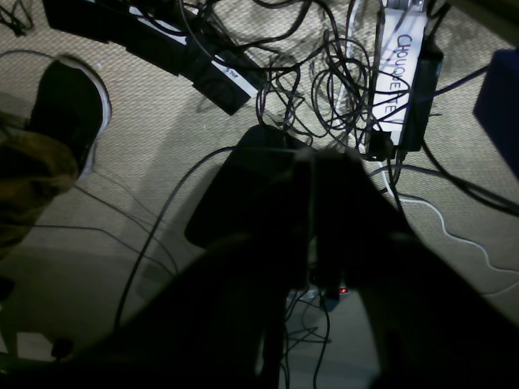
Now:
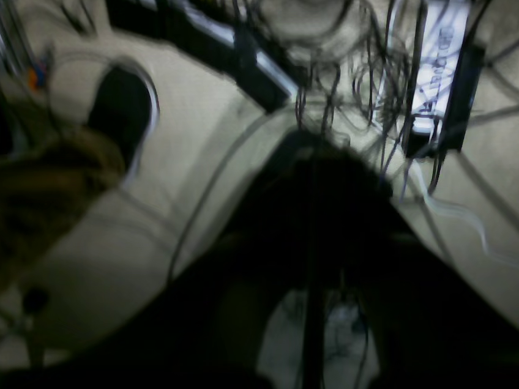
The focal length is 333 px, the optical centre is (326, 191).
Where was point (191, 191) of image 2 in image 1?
[154, 186]
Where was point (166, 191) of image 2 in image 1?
[125, 185]
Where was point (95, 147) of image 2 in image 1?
[45, 152]
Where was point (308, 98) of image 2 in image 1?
[268, 99]
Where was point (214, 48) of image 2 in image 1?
[166, 49]
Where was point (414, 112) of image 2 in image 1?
[375, 113]
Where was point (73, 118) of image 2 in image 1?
[16, 116]
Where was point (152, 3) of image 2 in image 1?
[93, 5]
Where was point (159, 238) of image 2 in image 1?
[123, 229]
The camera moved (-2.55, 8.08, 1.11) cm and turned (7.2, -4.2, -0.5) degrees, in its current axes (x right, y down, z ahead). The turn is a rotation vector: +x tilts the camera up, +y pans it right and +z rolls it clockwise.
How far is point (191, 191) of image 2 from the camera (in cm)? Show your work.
In image 1: (154, 186)
Lens distortion: small
With the camera's turn undone = (154, 186) rotated by (-7.2, 4.2, 0.5) degrees = (183, 226)
Shift in y = 226 - 191 = 35 px
Pixels from centre = 226 - 191 = 35 px
Depth = (focal length * move down - pixels from centre * move ahead) / shift = (333 * 8.08 - 35 * 1.11) / 35 = (2690.64 - 38.85) / 35 = 2651.79 / 35 = 75.8 cm
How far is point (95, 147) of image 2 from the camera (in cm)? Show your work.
In image 1: (45, 152)
Lens distortion: small
With the camera's turn undone = (45, 152) rotated by (-7.2, 4.2, 0.5) degrees = (86, 193)
Shift in y = 193 - 147 = 46 px
Pixels from centre = 193 - 191 = 2 px
Depth = (focal length * move down - pixels from centre * move ahead) / shift = (333 * 8.08 - 2 * 1.11) / 46 = (2690.64 - 2.22) / 46 = 2688.42 / 46 = 58.4 cm
